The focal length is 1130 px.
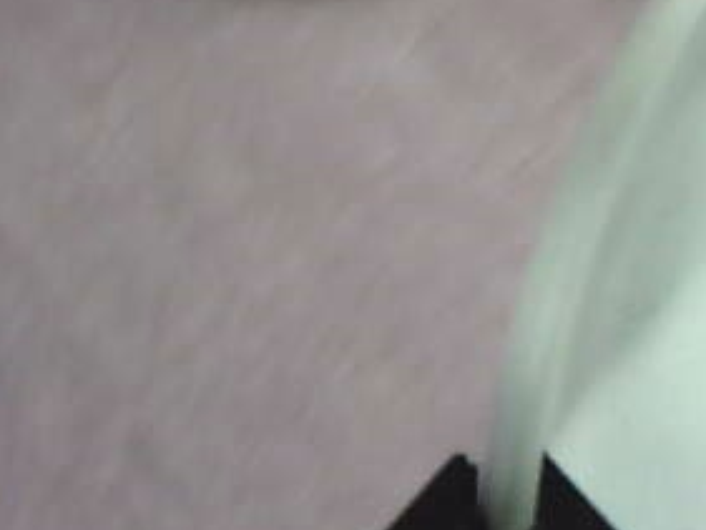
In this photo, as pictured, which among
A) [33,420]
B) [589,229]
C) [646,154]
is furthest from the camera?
[33,420]

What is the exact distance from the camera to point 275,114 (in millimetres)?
363

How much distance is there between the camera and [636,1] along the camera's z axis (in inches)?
14.74

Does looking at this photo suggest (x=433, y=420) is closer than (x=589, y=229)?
No

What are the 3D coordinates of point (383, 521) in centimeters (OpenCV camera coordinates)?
(1.0, 8.1, 36.5)

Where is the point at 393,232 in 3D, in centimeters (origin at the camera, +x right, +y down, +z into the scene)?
(1.3, -1.0, 36.3)

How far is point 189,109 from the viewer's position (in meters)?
0.362

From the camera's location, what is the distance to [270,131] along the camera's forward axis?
363 millimetres

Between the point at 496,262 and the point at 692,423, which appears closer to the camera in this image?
the point at 692,423

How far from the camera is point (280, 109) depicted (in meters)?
0.364

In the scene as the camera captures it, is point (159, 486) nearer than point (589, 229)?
No

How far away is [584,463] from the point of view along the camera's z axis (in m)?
0.137

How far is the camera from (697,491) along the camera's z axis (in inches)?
5.76

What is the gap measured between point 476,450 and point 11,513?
14.0 cm

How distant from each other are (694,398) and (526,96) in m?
0.238

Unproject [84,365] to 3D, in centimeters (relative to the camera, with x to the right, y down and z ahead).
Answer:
(-8.0, 3.0, 35.8)

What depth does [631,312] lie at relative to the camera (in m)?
0.137

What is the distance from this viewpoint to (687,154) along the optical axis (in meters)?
0.134

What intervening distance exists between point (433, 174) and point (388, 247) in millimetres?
28

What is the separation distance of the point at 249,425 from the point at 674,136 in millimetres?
249

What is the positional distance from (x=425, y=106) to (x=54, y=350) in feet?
0.447

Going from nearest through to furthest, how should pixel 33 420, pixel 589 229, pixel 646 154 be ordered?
pixel 589 229
pixel 646 154
pixel 33 420

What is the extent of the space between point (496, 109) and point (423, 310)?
0.230 feet
